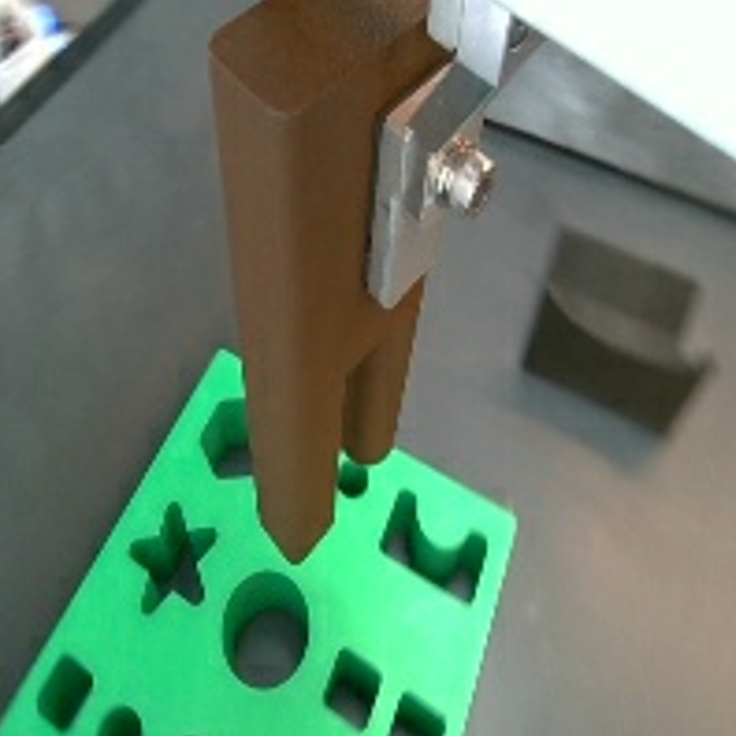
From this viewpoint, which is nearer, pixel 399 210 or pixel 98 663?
pixel 399 210

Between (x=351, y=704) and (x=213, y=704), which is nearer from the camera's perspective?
(x=213, y=704)

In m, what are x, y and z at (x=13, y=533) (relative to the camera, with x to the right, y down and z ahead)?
(-0.223, 0.078, 0.347)

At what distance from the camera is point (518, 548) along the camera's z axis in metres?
0.432

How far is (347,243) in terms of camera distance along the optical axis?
0.143 meters

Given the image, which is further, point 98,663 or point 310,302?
point 98,663

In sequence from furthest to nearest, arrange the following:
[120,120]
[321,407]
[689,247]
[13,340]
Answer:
1. [689,247]
2. [120,120]
3. [13,340]
4. [321,407]

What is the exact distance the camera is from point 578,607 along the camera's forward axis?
0.415m

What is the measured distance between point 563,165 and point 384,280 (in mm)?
535

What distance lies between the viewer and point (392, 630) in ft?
1.148

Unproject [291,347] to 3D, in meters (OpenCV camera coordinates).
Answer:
(-0.020, -0.004, 0.148)

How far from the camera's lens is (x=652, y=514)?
0.450 m

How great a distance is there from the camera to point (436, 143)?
12.1 centimetres

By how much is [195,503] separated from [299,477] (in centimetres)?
22.1

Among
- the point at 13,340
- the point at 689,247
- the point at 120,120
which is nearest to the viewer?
the point at 13,340

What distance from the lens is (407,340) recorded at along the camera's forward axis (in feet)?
0.636

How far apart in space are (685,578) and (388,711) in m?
0.235

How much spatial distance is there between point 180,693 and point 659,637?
31.2 cm

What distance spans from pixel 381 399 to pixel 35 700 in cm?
25.9

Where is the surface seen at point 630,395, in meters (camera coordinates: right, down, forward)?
(0.202, 0.016, 0.470)

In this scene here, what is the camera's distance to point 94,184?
40.0cm

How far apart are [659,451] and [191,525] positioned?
35.7cm

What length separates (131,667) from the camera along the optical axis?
32.9cm
